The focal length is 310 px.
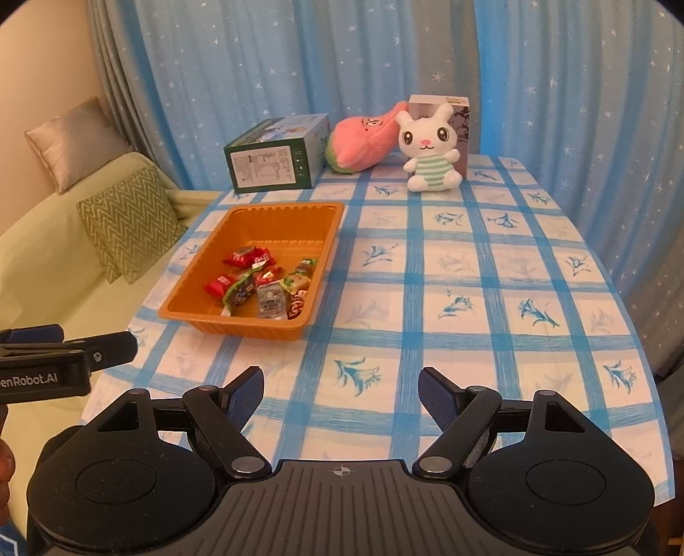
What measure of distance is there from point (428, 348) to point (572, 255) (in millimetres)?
339

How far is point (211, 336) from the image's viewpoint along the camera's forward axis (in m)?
0.427

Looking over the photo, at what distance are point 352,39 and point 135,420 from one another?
1.004 meters

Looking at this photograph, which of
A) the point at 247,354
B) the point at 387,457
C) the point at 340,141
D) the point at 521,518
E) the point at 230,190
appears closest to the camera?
the point at 521,518

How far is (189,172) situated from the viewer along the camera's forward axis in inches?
52.93

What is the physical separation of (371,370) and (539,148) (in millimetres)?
811

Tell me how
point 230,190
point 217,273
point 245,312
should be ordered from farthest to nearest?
point 230,190, point 217,273, point 245,312

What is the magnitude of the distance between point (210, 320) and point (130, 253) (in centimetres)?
102.8

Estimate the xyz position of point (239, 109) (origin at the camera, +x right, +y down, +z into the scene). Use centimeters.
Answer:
(-38.2, -70.7, 102.0)

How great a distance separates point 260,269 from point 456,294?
29.3 cm

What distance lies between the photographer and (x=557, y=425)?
2.76 inches

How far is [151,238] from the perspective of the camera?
1.162 m

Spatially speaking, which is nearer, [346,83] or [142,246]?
[346,83]

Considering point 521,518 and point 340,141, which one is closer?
point 521,518

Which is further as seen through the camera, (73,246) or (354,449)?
(73,246)

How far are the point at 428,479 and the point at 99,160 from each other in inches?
64.05

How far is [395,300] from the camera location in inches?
17.28

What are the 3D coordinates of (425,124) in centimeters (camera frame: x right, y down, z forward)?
(17.2, -35.0, 56.9)

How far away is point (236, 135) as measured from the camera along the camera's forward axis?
1124mm

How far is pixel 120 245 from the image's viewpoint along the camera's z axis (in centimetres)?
105.0

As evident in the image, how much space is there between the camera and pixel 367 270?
1.604ft

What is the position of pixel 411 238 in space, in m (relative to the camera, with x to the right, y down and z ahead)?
(0.120, -0.099, 0.532)

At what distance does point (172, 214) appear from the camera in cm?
124.4
